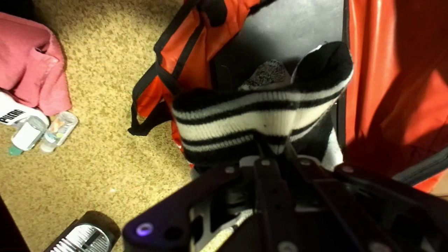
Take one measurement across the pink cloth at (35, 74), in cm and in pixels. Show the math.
True size ≈ 15.1 cm
Edge pixels: (35, 22), (35, 106)
Size in pixels = 106 − 22 = 84 px
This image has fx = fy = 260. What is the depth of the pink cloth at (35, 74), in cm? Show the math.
Depth = focal length × true size ÷ size in pixels = 260 × 15.1 ÷ 84 = 46.7 cm
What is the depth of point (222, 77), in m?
0.445
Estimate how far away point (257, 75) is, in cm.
41.9
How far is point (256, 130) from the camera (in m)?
0.143
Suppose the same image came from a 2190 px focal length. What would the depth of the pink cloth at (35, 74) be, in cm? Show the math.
Depth = focal length × true size ÷ size in pixels = 2190 × 15.1 ÷ 84 = 393.7 cm
